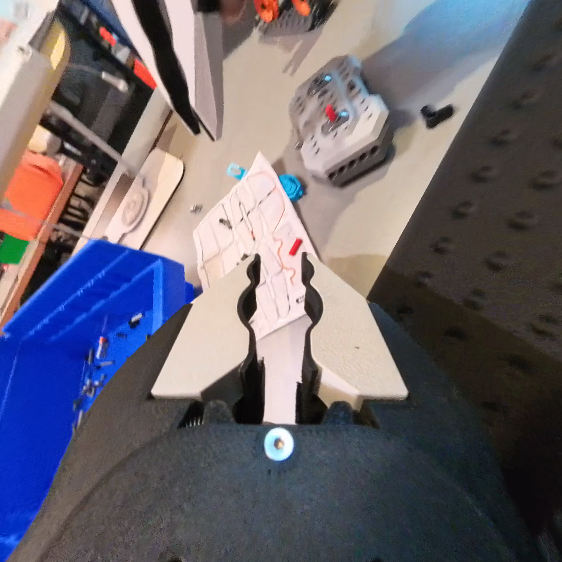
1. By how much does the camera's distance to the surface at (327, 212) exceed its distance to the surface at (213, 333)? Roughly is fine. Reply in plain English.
The additional distance from the camera to the surface at (327, 212), beyond the surface at (213, 333), is 12 centimeters.
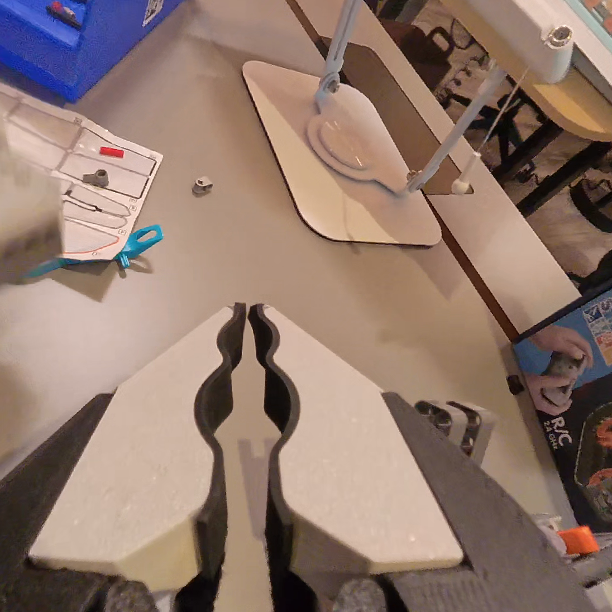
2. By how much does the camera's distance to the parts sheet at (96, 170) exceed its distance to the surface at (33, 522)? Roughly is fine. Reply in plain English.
The additional distance from the camera to the parts sheet at (96, 170), beyond the surface at (33, 522), is 23 centimeters.
